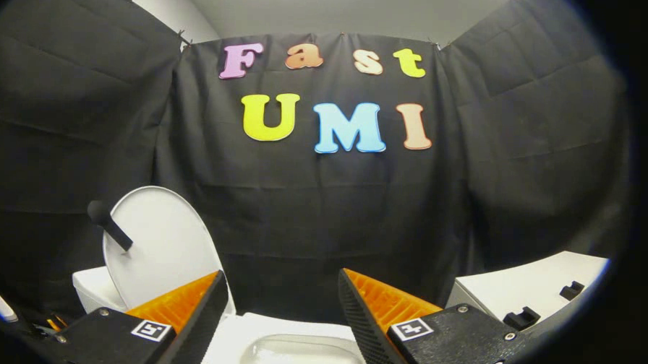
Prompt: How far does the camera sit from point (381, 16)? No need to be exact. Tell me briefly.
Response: The depth of point (381, 16) is 74 inches.

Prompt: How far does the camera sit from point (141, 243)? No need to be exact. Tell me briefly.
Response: The depth of point (141, 243) is 13 inches.

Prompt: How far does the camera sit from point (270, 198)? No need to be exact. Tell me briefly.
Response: The depth of point (270, 198) is 42 inches.

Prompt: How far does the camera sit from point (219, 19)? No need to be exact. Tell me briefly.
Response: The depth of point (219, 19) is 72 inches.

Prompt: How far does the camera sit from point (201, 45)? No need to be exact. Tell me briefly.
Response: The depth of point (201, 45) is 47 inches.

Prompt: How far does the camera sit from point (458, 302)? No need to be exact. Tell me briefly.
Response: The depth of point (458, 302) is 18 inches.

